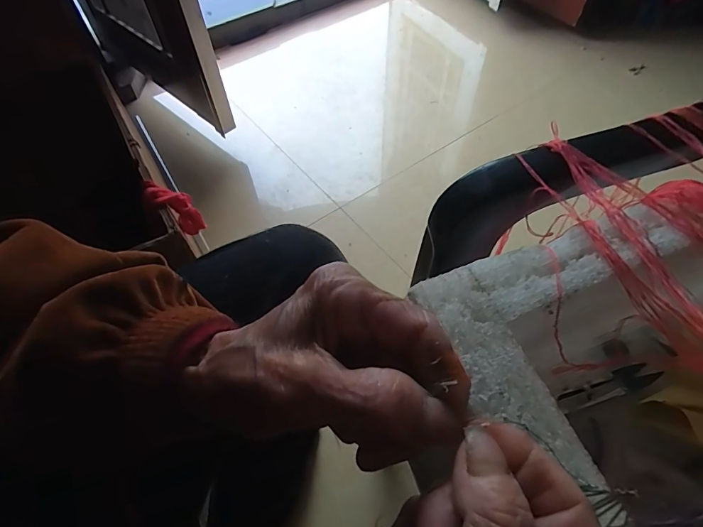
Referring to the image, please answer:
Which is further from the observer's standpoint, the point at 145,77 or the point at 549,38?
the point at 549,38

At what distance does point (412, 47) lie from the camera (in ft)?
4.92

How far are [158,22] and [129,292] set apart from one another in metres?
0.93

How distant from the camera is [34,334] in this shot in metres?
0.16

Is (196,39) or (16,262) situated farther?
(196,39)

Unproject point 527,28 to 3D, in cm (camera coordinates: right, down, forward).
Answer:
(58.9, -78.6, 132.8)

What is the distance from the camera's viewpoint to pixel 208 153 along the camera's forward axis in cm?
106.0

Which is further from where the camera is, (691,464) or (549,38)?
(549,38)

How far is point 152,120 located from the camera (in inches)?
46.42

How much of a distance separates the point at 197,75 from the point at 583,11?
47.34 inches

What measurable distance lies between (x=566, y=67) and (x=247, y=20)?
1.05 metres

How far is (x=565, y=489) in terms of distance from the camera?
0.12 metres

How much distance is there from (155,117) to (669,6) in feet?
5.38

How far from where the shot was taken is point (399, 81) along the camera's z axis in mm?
1633

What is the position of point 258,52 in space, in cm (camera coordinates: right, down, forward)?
(-32.9, -74.2, 140.2)

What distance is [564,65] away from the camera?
1.27 m

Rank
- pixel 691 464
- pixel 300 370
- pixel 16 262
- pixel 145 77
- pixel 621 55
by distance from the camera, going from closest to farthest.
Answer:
1. pixel 300 370
2. pixel 16 262
3. pixel 691 464
4. pixel 145 77
5. pixel 621 55

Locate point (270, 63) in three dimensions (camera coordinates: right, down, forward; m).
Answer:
(-0.298, -0.732, 1.457)

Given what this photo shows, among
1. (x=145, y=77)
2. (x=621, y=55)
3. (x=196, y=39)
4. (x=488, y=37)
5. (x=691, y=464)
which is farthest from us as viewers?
(x=488, y=37)

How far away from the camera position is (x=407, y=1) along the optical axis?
5.013 ft

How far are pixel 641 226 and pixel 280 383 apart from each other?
216 mm

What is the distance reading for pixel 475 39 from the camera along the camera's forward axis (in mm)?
1378

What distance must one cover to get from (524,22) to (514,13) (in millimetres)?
45
